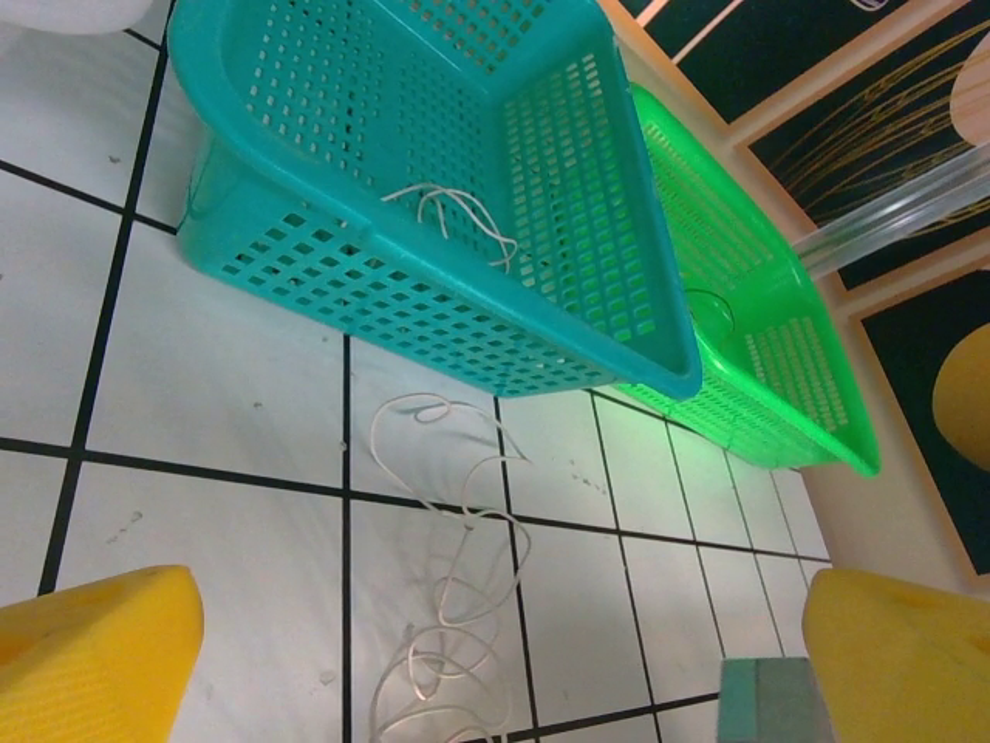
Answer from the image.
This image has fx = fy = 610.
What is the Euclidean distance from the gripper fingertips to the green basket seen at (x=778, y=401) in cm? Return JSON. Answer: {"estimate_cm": 36.4}
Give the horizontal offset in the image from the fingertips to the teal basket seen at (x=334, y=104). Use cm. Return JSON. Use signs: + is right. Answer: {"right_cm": -9.4}
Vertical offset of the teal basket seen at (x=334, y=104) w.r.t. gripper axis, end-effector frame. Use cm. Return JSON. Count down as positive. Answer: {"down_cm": -5.6}
